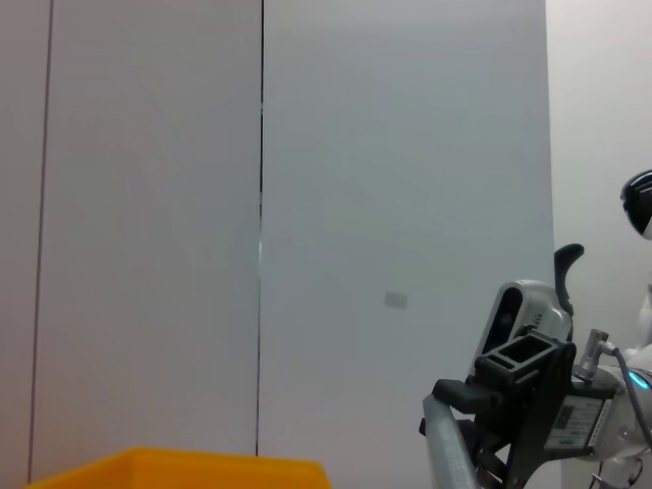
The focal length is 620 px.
Question: I'm trying to figure out if the spot at pixel [167, 290] or the spot at pixel [577, 144] is closer to the camera. Which?
Answer: spot at pixel [167, 290]

Question: I'm trying to figure out if the spot at pixel [263, 379] or the spot at pixel [184, 80] is closer to the camera. Which?
Answer: spot at pixel [184, 80]

Question: I'm trying to figure out if the spot at pixel [630, 195] or the spot at pixel [302, 297] is closer to the camera. Which?
Answer: spot at pixel [302, 297]

Question: Depth of the spot at pixel [351, 216] from the viewer, in m? Just the number.
Answer: 0.865

Question: Please determine how far apart the spot at pixel [351, 216] and the spot at pixel [302, 297] are. Report lengths in m. Just the number.
Answer: 0.135

